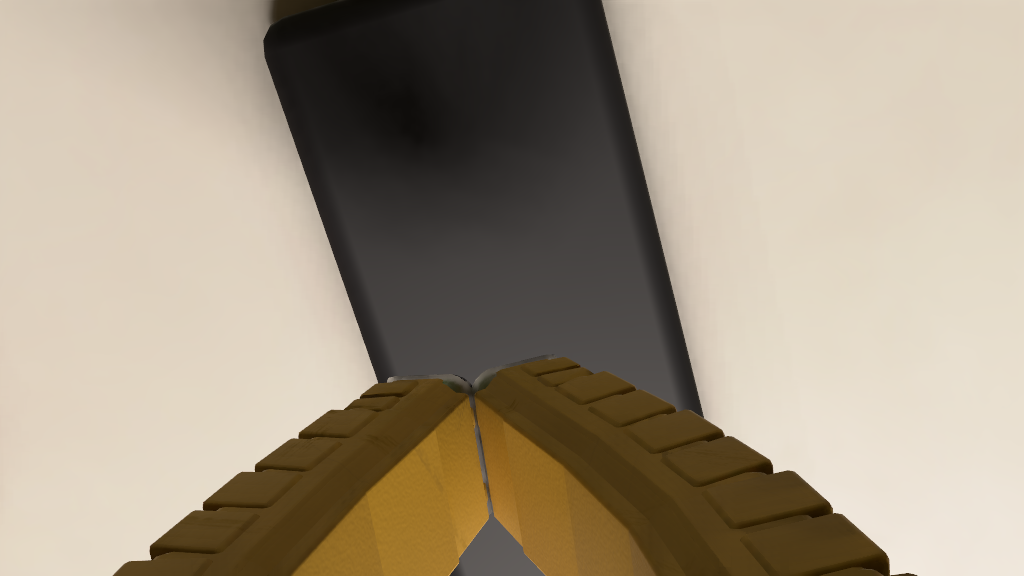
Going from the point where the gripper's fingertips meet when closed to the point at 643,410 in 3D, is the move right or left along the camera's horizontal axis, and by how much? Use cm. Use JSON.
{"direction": "right", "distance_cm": 2.5}

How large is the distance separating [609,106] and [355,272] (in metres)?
0.073

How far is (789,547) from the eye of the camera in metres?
0.092

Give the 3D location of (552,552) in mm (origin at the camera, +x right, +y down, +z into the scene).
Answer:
(6, 41, 137)

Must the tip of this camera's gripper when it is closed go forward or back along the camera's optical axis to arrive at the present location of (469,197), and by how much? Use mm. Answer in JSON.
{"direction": "forward", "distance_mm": 45}

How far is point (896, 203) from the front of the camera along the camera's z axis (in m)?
0.230

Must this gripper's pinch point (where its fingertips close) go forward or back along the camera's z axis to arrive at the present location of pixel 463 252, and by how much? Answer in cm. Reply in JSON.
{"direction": "forward", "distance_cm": 4.8}

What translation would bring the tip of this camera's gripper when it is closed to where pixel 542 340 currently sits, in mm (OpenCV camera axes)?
(13, -15, 55)

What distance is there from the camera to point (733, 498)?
10.3 centimetres

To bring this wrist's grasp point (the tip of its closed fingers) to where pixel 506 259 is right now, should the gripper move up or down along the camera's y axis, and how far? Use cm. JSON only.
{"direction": "up", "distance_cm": 3.6}

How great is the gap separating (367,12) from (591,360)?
9.9 centimetres

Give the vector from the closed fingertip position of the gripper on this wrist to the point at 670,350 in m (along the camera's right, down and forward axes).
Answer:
(0.046, -0.013, 0.057)

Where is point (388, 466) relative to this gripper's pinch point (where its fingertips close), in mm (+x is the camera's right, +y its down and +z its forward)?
(-13, -2, -35)

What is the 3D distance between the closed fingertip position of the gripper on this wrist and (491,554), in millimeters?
82

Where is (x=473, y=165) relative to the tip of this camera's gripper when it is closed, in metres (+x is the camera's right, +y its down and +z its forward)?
(-0.004, -0.058, 0.043)

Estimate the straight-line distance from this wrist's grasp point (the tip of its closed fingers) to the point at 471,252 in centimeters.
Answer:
6.1

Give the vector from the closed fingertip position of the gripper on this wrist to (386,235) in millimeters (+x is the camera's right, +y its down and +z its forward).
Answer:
(-25, -41, 47)

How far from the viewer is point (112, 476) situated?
0.243m

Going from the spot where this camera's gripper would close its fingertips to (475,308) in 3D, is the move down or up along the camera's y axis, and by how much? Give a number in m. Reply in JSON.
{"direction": "up", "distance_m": 0.024}

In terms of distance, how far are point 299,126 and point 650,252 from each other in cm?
8.9
